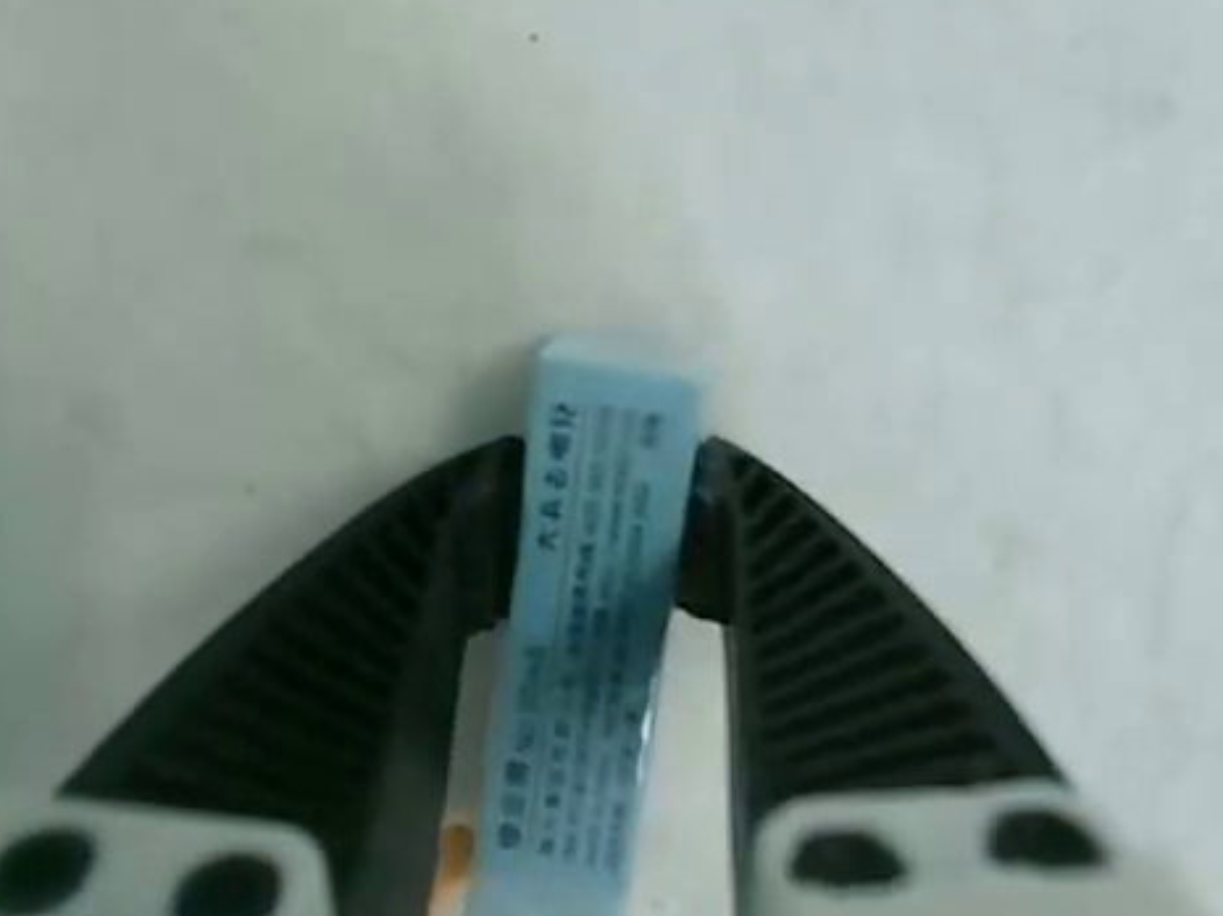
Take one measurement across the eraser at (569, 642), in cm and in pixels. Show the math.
Real size ~ 1.6 cm
Opposite edges: (508, 634), (662, 654)
Size in pixels = sqrt((662 - 508)**2 + (654 - 634)**2) = 155 px
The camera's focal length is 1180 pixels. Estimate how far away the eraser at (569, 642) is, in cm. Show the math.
Depth = focal length * real size / size in pixels = 1180 * 1.6 / 155 = 12.2 cm
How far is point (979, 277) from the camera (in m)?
0.149
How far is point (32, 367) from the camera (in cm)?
14.8
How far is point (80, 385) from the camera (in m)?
0.148
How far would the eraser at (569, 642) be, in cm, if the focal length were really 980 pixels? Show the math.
Depth = focal length * real size / size in pixels = 980 * 1.6 / 155 = 10.1 cm
